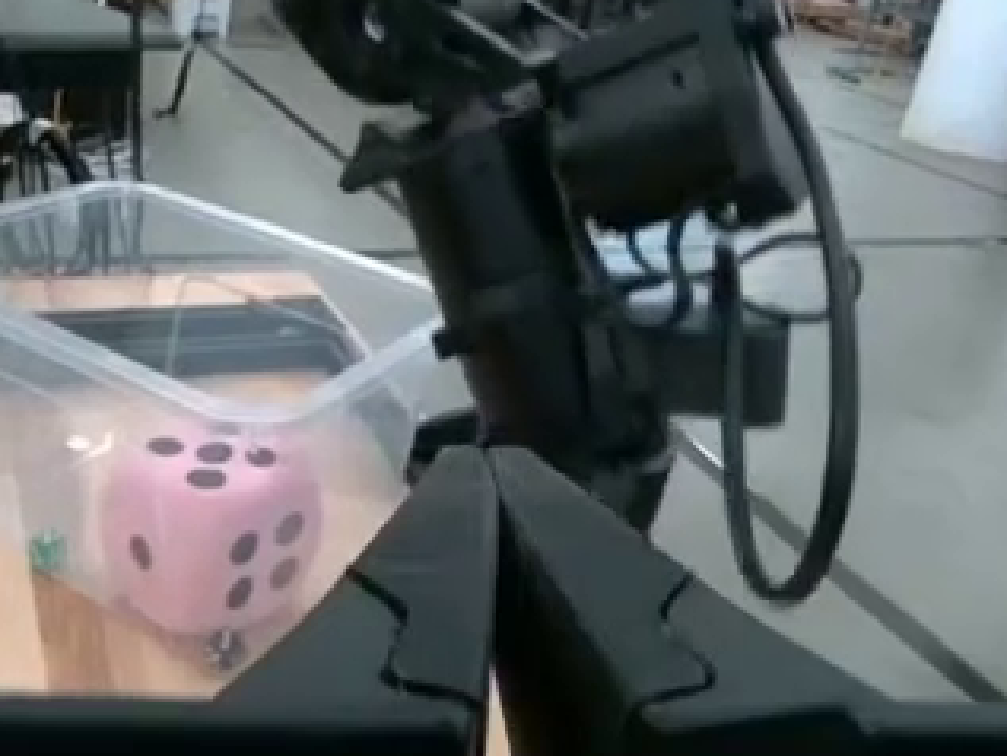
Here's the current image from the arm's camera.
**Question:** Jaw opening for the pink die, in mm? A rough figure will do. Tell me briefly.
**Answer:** 100 mm or so.

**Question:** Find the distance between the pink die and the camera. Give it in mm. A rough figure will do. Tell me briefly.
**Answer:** I'd estimate 452 mm.

